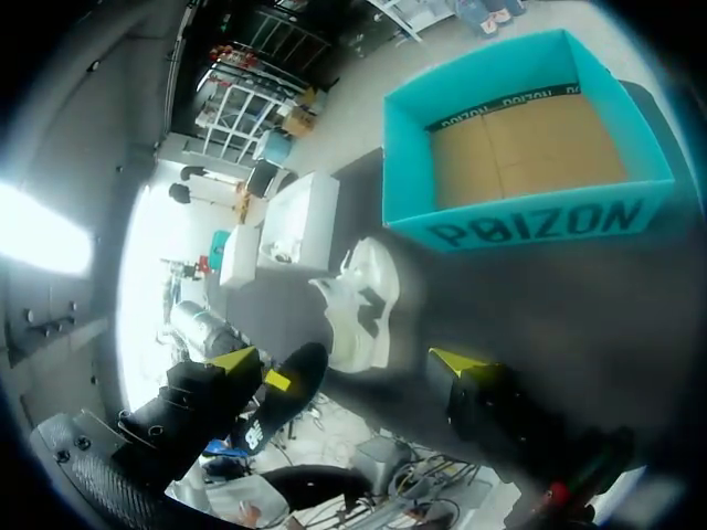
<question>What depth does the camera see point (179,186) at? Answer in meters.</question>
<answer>3.53</answer>
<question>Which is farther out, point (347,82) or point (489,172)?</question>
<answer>point (347,82)</answer>
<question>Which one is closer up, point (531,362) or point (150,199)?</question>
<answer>point (531,362)</answer>
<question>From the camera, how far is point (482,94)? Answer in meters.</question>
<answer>0.29</answer>
